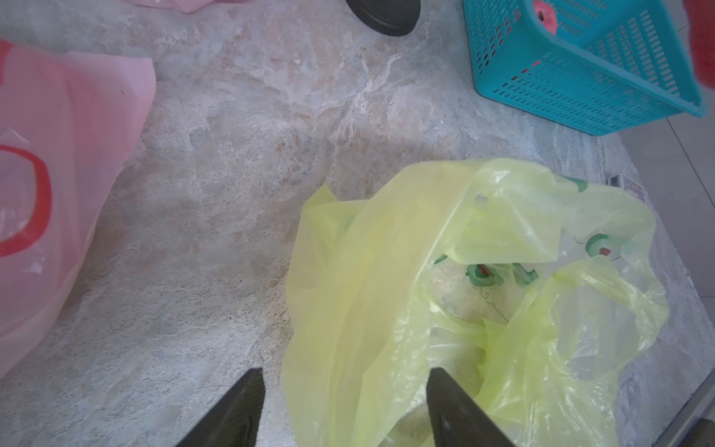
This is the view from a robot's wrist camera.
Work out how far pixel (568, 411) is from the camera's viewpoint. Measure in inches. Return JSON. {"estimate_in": 7.4}
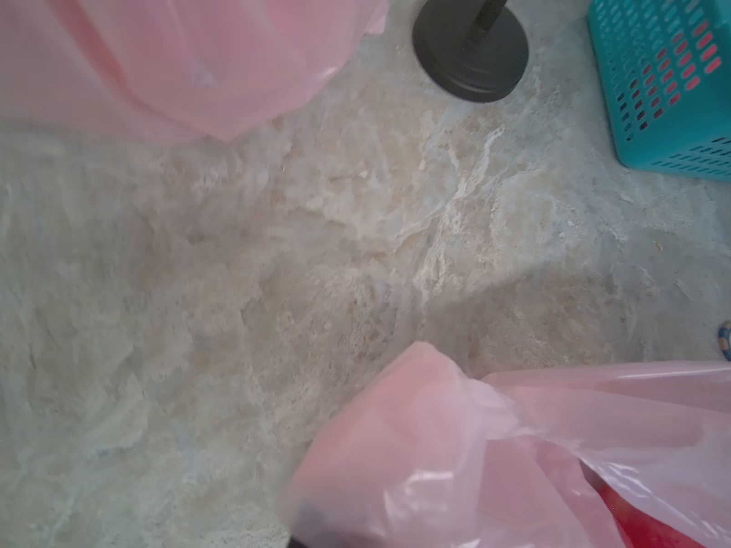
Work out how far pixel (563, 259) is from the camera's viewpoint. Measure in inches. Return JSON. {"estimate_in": 10.9}
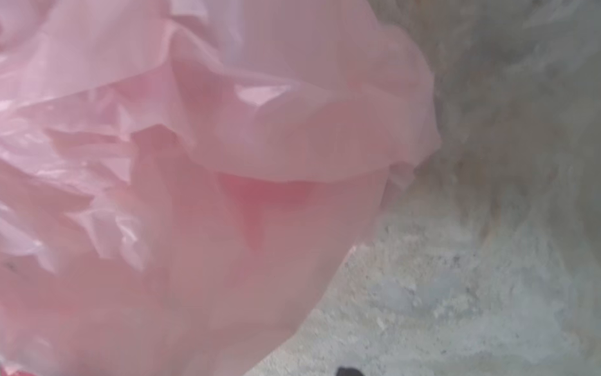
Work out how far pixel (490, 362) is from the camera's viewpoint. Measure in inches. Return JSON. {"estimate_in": 10.1}
